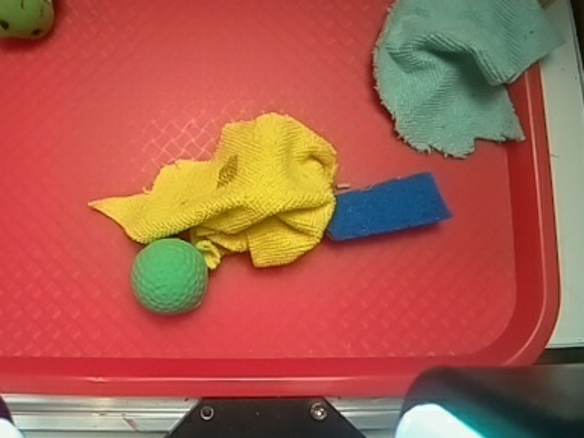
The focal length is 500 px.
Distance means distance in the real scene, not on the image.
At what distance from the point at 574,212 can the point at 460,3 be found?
0.15 m

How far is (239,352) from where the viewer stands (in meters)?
0.29

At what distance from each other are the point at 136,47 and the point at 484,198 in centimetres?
23.6

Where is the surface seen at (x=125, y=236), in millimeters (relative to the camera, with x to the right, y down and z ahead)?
(-97, 10, 288)

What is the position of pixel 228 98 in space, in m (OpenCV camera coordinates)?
(-0.038, -0.075, 0.311)

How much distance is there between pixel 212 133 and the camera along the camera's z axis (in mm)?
305

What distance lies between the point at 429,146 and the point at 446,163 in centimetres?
1.5

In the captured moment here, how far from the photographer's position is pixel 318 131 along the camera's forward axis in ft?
1.04

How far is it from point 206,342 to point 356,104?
0.17 m

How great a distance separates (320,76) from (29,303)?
225 millimetres

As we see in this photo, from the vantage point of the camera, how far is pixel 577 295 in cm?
33.7

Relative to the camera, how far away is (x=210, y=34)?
0.32 m

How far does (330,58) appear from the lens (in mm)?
326

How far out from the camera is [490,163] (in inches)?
13.22

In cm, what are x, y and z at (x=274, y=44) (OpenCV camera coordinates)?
(-1.0, -11.0, 32.1)

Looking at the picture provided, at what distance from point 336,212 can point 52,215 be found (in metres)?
0.17

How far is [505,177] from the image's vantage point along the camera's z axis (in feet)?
1.10

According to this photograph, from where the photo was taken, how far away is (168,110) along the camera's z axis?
0.994 ft
